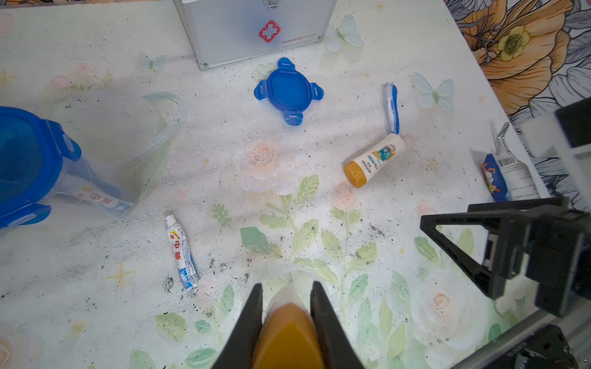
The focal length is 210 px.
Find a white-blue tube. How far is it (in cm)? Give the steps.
Pixel: (181, 253)
Edge pixels: (171, 214), (192, 289)
Apparent span = sqrt((192 - 171)^2 + (289 - 214)^2) = 78 px
True span: about 9.7 cm
Depth = focal length * true span / apparent span = 210 * 9.7 / 78 = 26.1 cm
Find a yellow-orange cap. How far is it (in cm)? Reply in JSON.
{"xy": [287, 332], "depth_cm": 6.4}
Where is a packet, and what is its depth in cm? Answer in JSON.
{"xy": [508, 172], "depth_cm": 38.7}
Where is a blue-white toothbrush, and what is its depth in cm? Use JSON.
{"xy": [392, 109], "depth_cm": 40.8}
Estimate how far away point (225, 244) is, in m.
0.301
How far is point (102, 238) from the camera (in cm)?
27.5
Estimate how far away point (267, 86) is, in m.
0.368
